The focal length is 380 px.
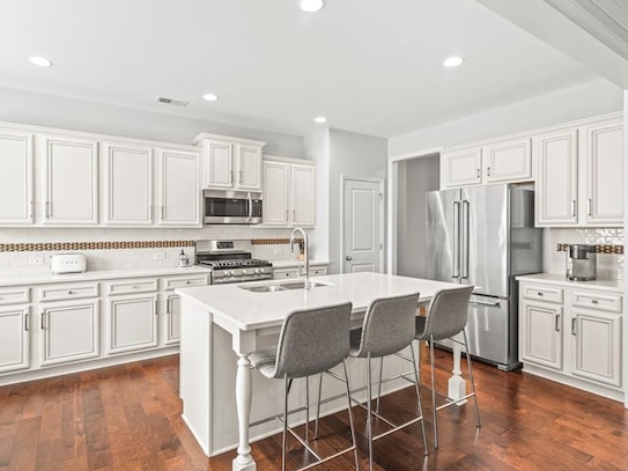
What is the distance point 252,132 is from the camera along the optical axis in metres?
5.21

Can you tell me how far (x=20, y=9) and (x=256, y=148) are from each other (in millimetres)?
2712

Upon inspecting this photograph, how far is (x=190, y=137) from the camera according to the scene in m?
4.65

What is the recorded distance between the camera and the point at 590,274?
3554 millimetres

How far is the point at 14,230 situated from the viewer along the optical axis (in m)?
3.56

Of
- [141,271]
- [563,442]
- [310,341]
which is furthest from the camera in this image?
[141,271]

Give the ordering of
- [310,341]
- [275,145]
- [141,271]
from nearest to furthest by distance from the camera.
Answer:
[310,341], [141,271], [275,145]

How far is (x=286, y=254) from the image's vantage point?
17.9 ft

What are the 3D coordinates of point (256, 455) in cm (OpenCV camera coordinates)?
(-35, 132, 224)

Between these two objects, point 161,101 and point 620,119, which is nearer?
point 620,119

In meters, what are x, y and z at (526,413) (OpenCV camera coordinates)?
(1.56, 1.31, 2.87)

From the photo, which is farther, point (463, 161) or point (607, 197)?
point (463, 161)

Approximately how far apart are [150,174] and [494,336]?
396cm

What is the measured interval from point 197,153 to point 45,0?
2254 mm

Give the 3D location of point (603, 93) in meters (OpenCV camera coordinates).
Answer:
(2.69, -1.33, 3.71)

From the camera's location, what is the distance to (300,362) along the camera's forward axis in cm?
183

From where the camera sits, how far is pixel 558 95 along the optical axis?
4.00 m

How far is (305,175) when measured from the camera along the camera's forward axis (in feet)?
17.5

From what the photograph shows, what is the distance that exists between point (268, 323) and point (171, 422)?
137 centimetres

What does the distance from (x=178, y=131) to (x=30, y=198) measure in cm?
179

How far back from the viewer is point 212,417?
2199mm

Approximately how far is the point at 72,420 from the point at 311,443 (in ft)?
5.60

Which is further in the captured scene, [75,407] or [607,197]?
[607,197]
